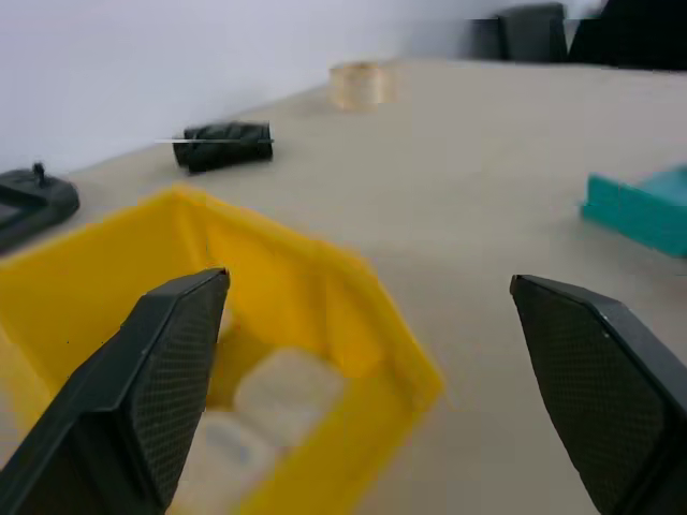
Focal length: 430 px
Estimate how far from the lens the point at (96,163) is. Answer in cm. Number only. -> 55.0
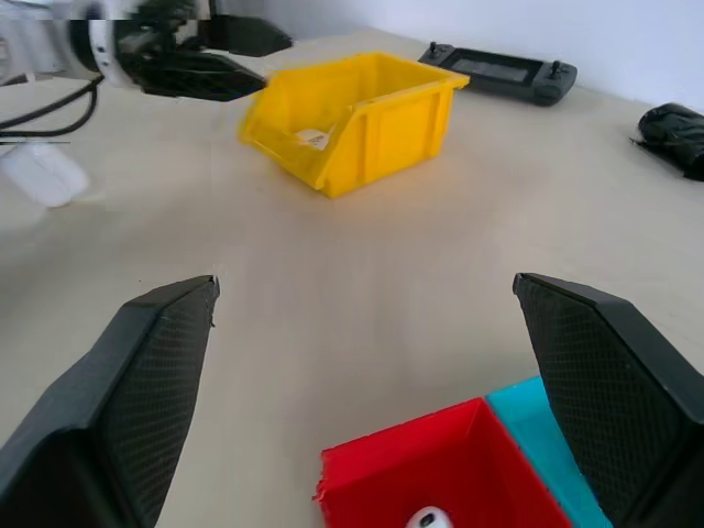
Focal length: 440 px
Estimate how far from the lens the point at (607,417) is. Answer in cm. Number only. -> 6.8
